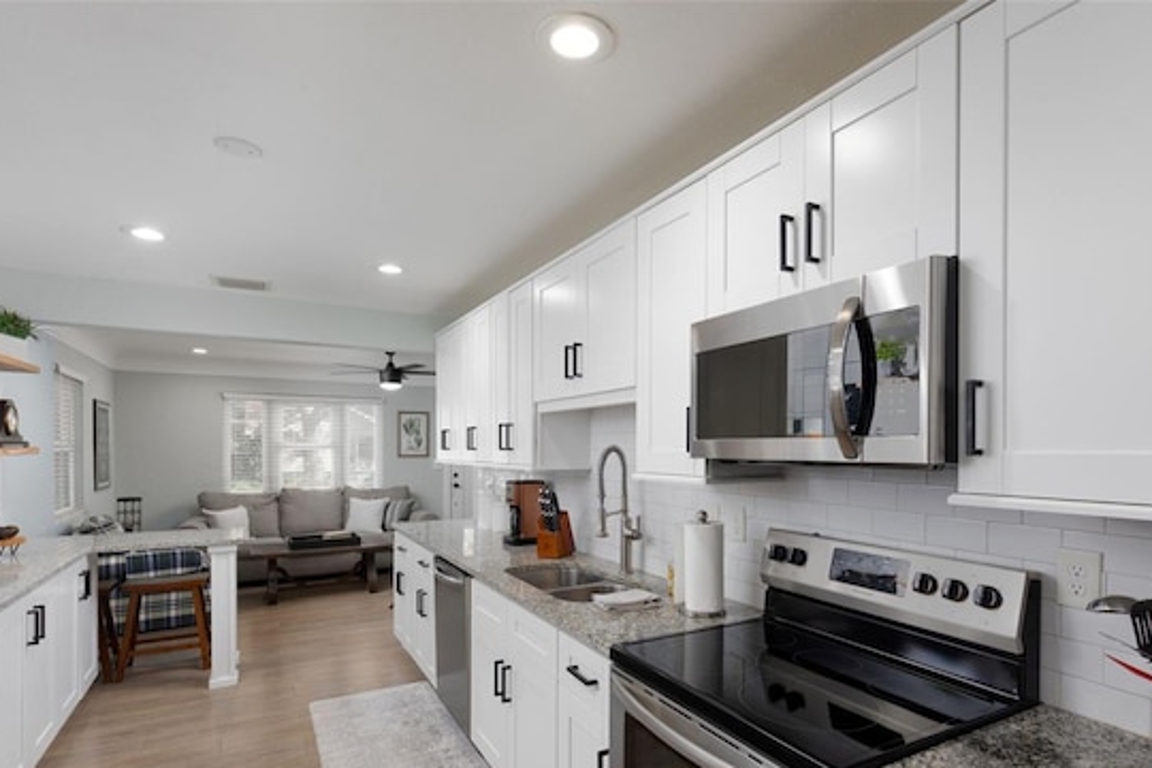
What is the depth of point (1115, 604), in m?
1.042
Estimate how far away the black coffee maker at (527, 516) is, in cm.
357.0
